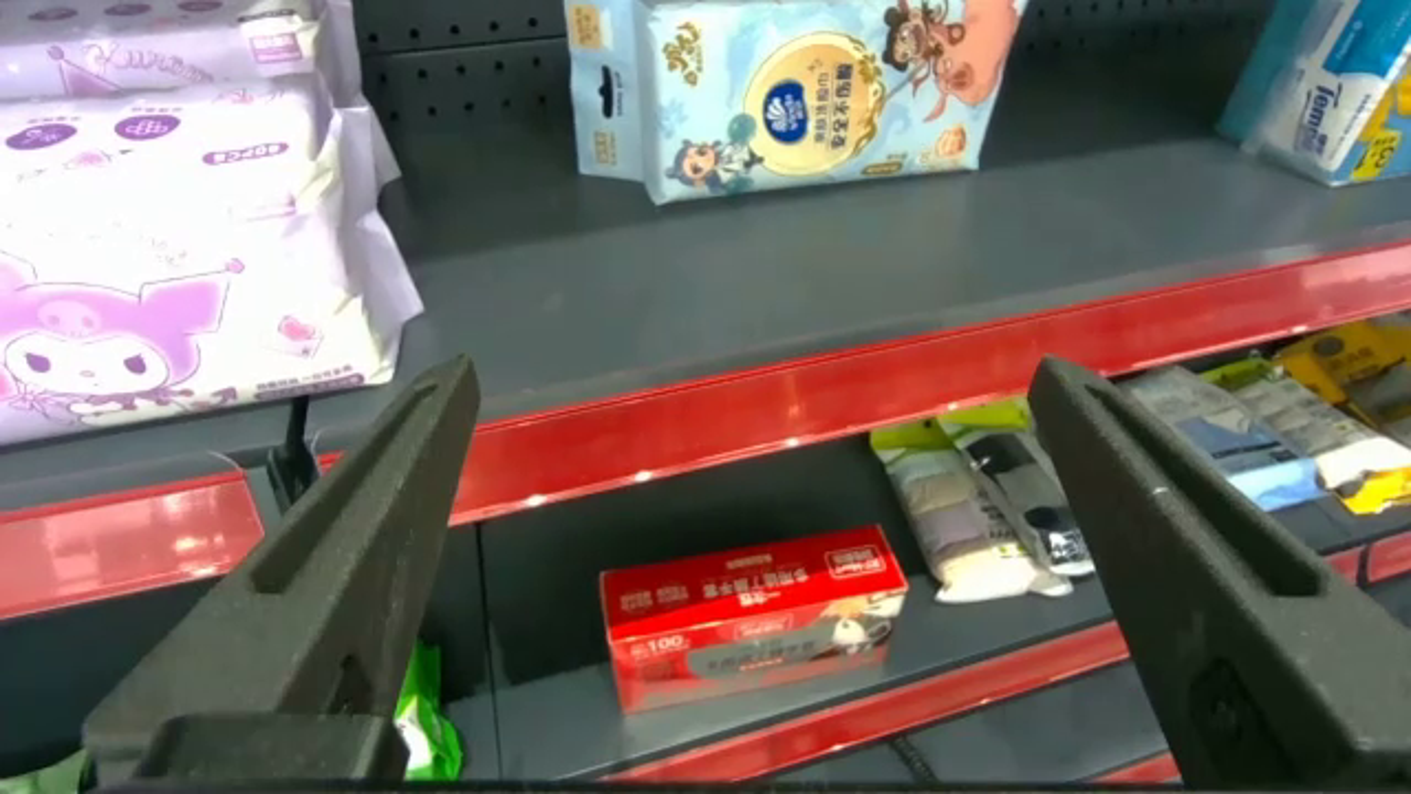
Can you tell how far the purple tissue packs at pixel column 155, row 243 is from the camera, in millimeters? 242 millimeters
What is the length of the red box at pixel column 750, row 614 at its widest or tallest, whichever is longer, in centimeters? 23.8 centimeters
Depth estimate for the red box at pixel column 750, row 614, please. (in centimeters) 55.1 centimeters
